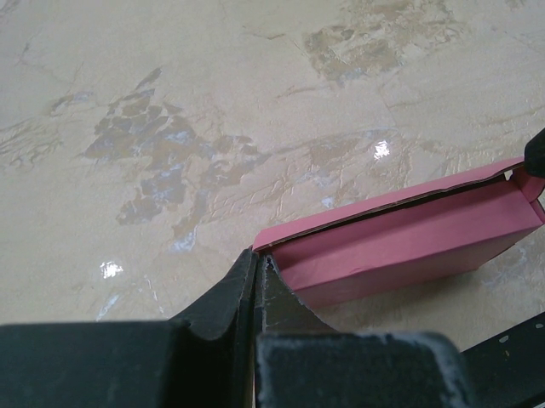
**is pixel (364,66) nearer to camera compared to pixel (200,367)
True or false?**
false

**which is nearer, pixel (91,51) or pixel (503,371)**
pixel (503,371)

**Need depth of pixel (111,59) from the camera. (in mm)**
355 millimeters

